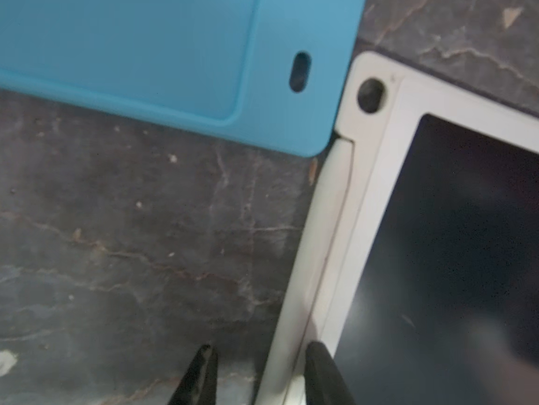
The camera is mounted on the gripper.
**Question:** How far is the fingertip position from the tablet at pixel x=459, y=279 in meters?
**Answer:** 0.068 m

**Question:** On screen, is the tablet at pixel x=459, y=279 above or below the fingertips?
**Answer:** above

